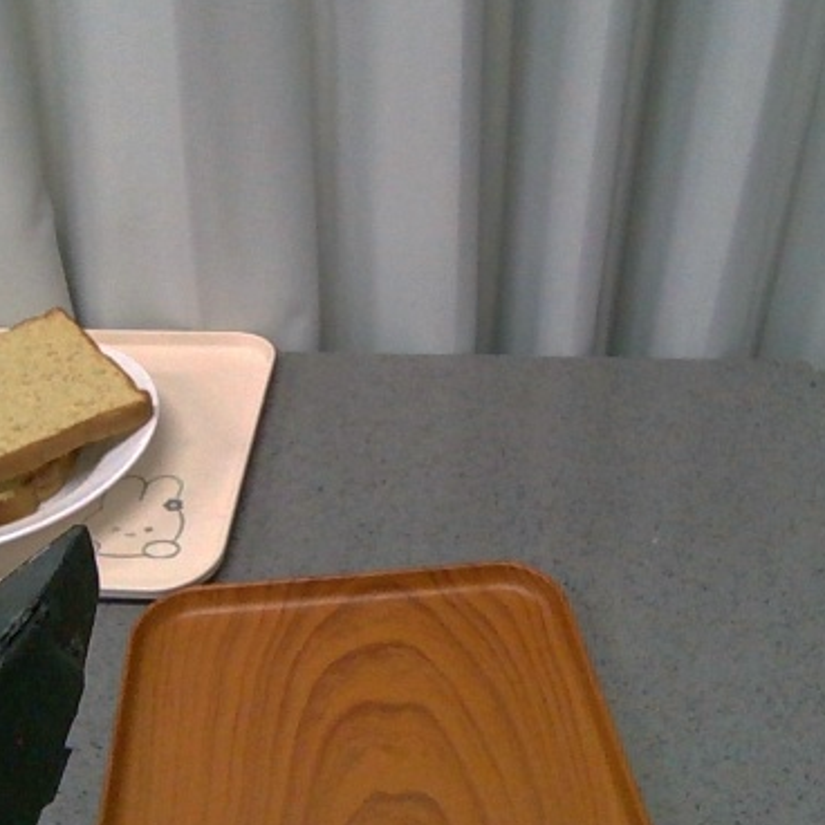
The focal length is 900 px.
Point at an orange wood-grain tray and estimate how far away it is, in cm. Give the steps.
Pixel: (400, 722)
Edge pixels: (117, 719), (610, 719)
Span in pixels = 610 - 117 = 493 px
Real span ≈ 22.0 cm
Distance = focal length · real span / span in pixels = 900 · 22.0 / 493 = 40.2 cm
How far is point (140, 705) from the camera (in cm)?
40.8
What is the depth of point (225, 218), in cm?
63.6
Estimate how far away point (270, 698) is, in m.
0.41
